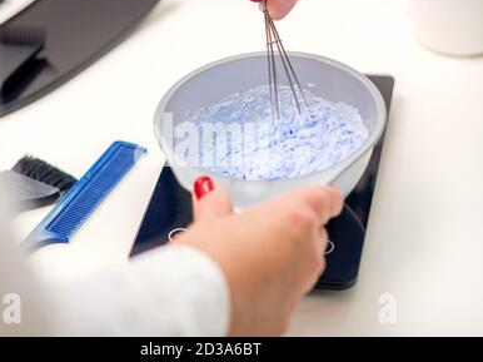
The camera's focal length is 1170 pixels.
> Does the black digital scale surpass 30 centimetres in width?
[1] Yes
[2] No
2
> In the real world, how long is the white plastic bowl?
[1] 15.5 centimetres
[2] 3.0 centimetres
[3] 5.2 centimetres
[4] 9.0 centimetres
1
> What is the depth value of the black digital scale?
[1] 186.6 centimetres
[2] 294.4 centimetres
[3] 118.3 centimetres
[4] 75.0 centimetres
4
